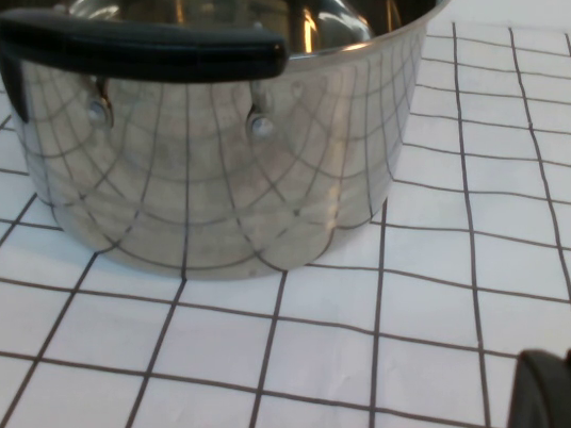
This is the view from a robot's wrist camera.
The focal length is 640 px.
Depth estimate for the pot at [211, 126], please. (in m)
Roughly 0.248 metres.
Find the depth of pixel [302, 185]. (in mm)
Roughly 288 millimetres.
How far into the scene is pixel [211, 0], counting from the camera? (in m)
Roughly 0.416 metres.
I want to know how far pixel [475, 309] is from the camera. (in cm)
Approximately 31.2 centimetres.
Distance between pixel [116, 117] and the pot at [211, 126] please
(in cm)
About 3.6 centimetres.
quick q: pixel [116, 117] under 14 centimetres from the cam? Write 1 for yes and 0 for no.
0
